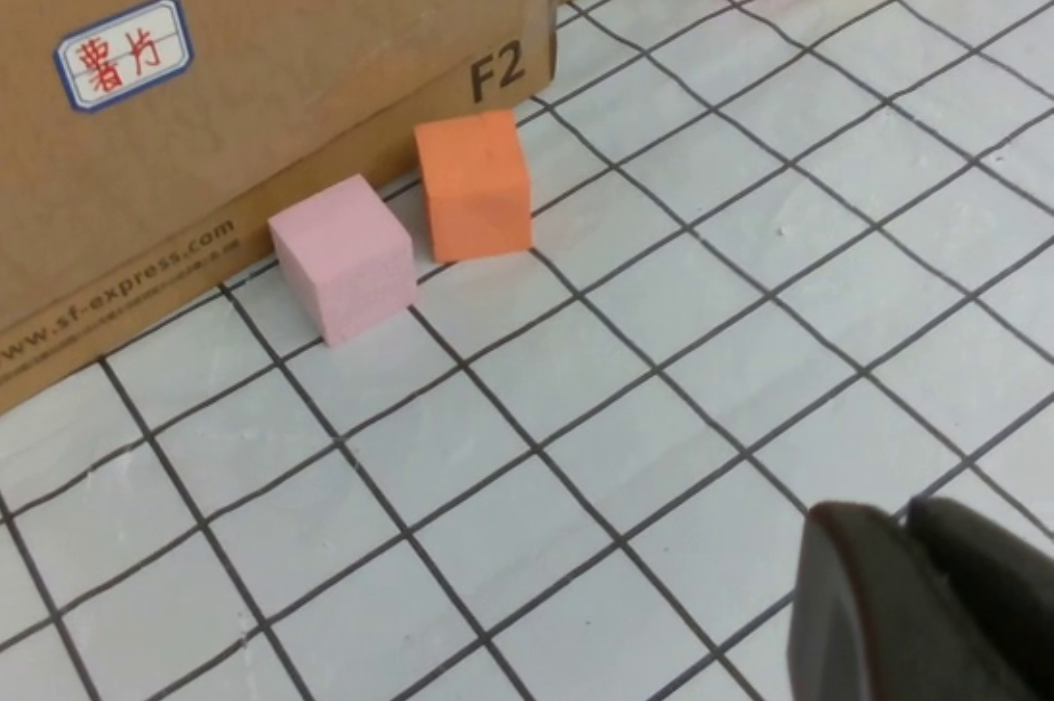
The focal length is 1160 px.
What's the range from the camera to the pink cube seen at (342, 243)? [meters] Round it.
about 0.38 m
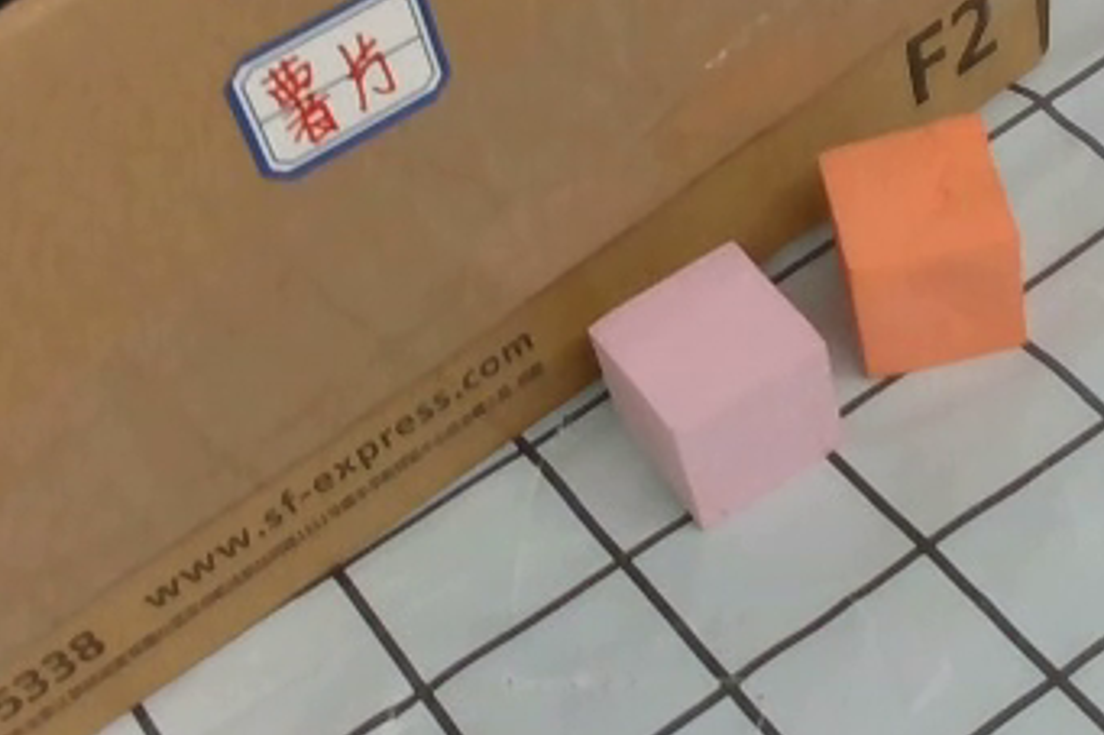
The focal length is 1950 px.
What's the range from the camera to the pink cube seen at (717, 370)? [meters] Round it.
about 0.38 m
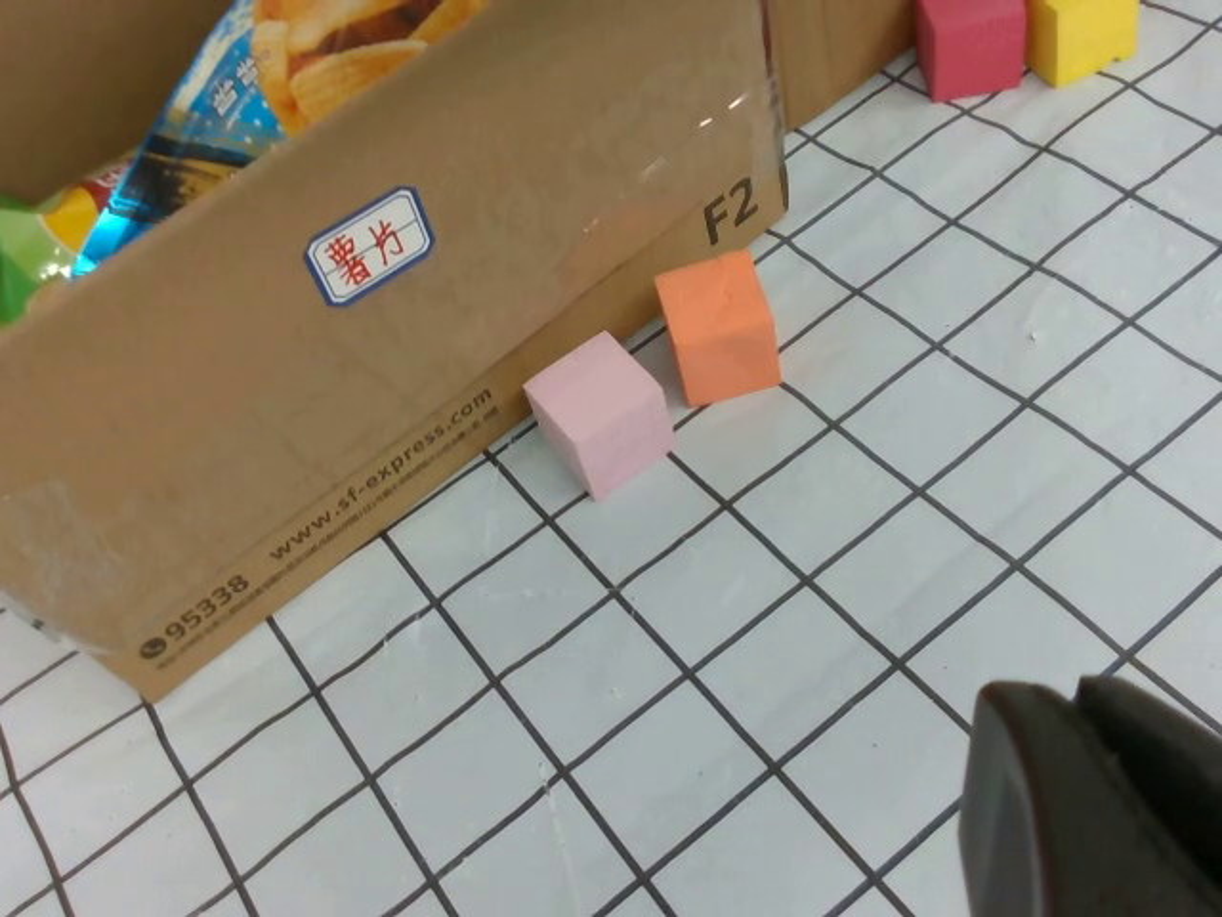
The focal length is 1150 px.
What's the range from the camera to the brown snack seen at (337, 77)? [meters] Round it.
about 0.37 m
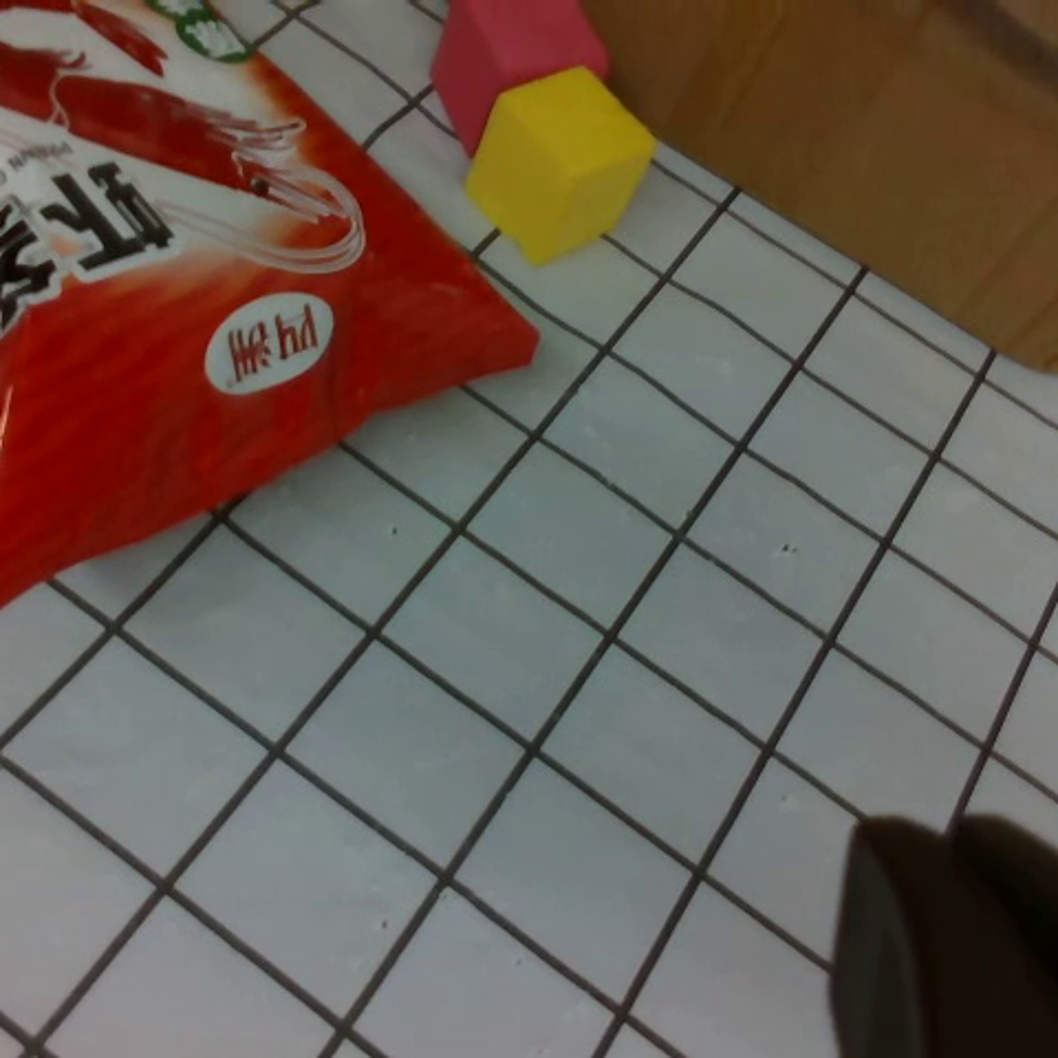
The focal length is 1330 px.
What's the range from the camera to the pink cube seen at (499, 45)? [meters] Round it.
about 0.37 m
